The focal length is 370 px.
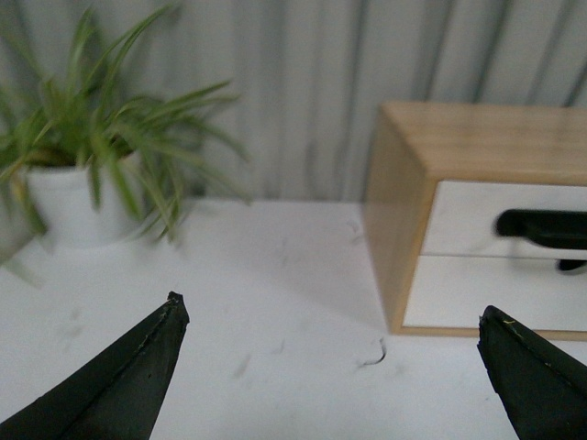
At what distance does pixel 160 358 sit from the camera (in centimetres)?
8.6

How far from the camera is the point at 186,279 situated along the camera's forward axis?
0.507 metres

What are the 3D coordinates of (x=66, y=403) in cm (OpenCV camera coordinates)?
(-4.0, 3.1, 6.3)

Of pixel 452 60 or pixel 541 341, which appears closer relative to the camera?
pixel 541 341

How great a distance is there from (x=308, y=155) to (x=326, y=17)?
21.7 cm

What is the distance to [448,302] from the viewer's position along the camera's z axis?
1.305 feet

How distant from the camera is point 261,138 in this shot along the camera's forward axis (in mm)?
636

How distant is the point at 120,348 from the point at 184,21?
0.577m

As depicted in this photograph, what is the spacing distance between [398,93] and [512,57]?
16.9 cm

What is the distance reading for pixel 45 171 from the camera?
49.5 cm

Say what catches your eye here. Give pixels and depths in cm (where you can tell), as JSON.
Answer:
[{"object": "potted plant", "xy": [87, 183]}, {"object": "handle", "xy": [541, 226], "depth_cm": 32.4}]

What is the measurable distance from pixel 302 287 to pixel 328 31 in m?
0.372

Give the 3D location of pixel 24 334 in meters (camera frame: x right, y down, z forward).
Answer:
(-0.310, 0.125, 0.417)

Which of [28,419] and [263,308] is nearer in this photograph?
[28,419]

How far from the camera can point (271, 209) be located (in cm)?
68.0

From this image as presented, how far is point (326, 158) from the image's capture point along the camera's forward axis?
25.71 inches

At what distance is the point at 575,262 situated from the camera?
0.358 m

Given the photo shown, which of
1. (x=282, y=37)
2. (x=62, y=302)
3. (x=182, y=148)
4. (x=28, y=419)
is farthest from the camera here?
(x=182, y=148)
